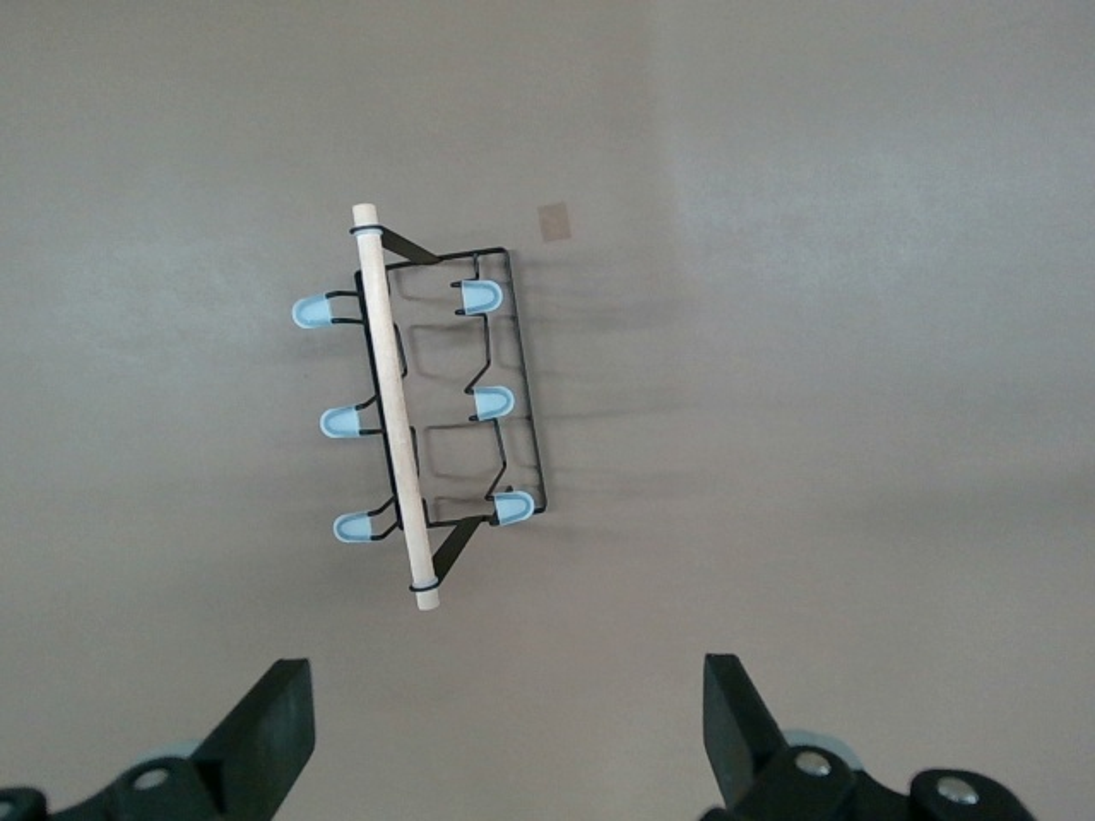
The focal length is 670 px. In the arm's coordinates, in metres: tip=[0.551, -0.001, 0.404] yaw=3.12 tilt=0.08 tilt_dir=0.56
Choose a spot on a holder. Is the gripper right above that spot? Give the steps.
Holder: pixel (430, 413)
Spot straight below the gripper: (574, 425)
Gap right in the picture ≈ -0.125 m
Gap up in the picture ≈ 0.013 m
Picture right, in the arm's axes = (cos(yaw), sin(yaw)) = (cos(3.12), sin(3.12)) = (-1.000, 0.022)
Picture up, in the arm's axes = (-sin(yaw), cos(yaw)) = (-0.022, -1.000)
Move = gap right * picture right + gap up * picture up = -0.125 * (-1.000, 0.022) + 0.013 * (-0.022, -1.000) = (0.125, -0.016) m
New position = tip + move = (0.551, -0.001) + (0.125, -0.016) = (0.676, -0.017) m
Distance to move = sqrt(0.125^2 + (-0.016)^2) = 0.126 m
Lined up (within 0.02 m)? 0.126 >= 0.02, so no
